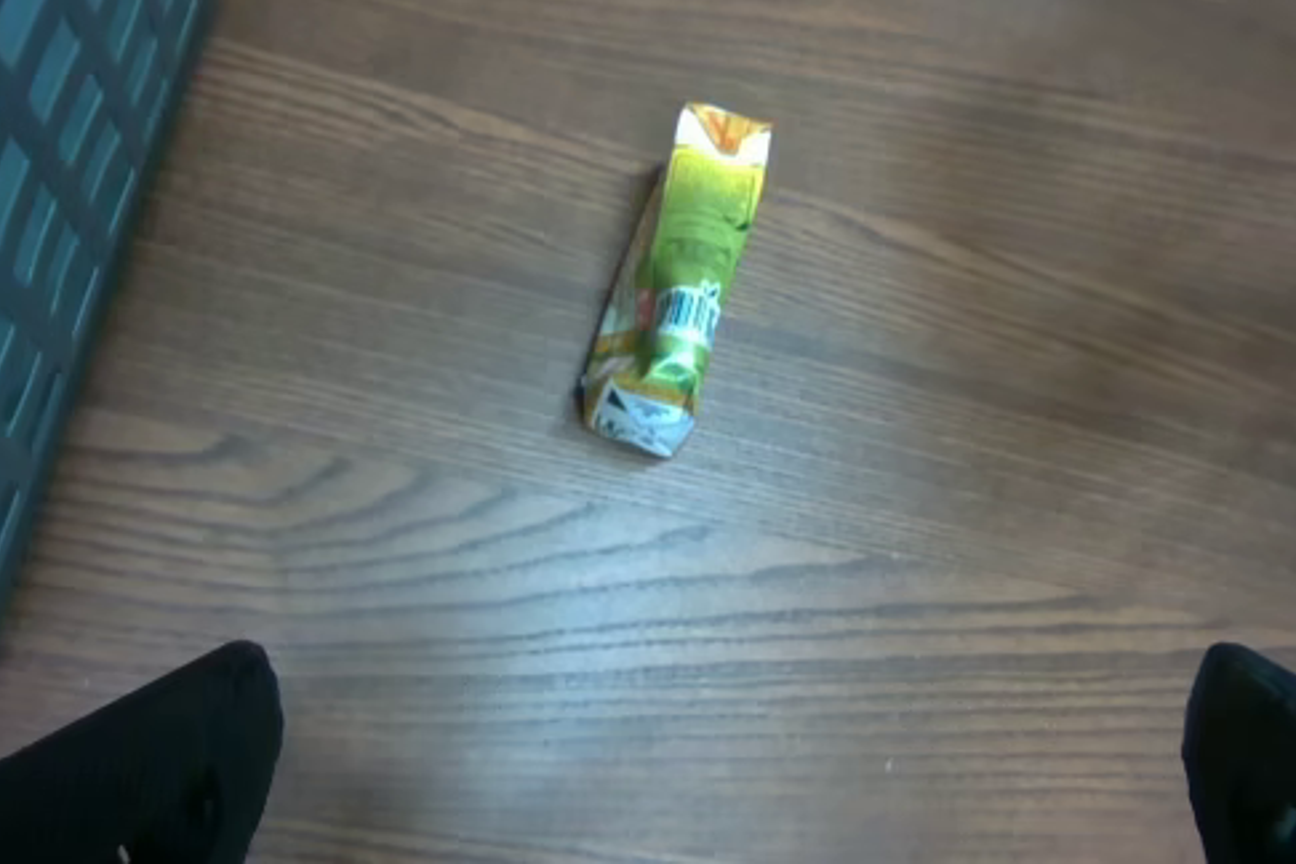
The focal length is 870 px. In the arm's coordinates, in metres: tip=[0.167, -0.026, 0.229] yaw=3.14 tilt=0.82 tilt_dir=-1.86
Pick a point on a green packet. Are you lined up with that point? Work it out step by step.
Green packet: at (646, 366)
Where the gripper would land if lowered straight down: (520, 677)
Error right in the image ≈ 0.032 m
Error up in the image ≈ 0.105 m
Image right, in the arm's axes = (cos(yaw), sin(yaw)) = (cos(3.14), sin(3.14)) = (-1.000, 0.002)
Image up, in the arm's axes = (-sin(yaw), cos(yaw)) = (-0.002, -1.000)
Move = error right × image right + error up × image up = 0.032 × (-1.000, 0.002) + 0.105 × (-0.002, -1.000) = (-0.032, -0.105) m
Target = tip + move = (0.167, -0.026) + (-0.032, -0.105) = (0.135, -0.131) m
Length of the move = √((-0.032)² + (-0.105)²) = 0.110 m
Lined up (within 0.02 m)? 0.110 ≥ 0.02, so no
